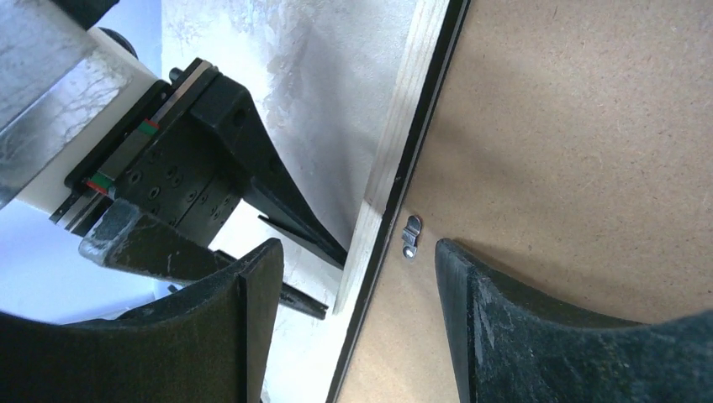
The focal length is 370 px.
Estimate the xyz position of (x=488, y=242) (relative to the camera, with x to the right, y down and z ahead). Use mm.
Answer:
(51, 14, 147)

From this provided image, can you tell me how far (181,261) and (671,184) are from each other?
166mm

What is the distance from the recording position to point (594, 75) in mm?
110

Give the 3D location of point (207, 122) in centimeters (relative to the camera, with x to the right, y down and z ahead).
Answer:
(-5.7, -3.2, 13.4)

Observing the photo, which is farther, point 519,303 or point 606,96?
point 606,96

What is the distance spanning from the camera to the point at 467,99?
143mm

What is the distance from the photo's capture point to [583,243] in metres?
0.120

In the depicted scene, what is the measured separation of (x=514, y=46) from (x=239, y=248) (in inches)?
11.89

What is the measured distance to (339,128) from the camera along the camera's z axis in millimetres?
208

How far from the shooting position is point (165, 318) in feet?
0.221

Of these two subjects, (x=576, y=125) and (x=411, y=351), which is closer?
(x=576, y=125)

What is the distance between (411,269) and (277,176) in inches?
3.12

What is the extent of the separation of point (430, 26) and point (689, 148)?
0.092 m

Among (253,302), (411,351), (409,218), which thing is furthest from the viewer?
(411,351)

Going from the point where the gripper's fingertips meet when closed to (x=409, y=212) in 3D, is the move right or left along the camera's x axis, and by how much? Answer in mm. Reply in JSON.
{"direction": "right", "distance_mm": 23}

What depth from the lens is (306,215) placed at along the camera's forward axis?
0.186 m

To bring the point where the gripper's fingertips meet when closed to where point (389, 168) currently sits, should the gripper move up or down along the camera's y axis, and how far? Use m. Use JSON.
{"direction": "up", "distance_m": 0.033}

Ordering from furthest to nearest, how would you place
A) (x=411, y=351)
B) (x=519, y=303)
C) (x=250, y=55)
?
1. (x=250, y=55)
2. (x=411, y=351)
3. (x=519, y=303)

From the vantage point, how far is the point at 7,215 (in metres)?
0.489

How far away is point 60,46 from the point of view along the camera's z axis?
0.246 ft

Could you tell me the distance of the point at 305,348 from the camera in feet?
0.940

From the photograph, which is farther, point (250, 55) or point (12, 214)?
point (12, 214)

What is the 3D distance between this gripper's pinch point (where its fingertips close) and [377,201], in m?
0.029

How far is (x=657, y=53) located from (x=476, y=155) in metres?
0.062

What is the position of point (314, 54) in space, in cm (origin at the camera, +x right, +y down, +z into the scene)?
(-2.9, -9.0, 21.4)

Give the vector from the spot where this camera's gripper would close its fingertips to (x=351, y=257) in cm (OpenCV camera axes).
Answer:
(-0.5, 1.1, 4.5)

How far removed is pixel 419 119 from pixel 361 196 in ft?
0.214
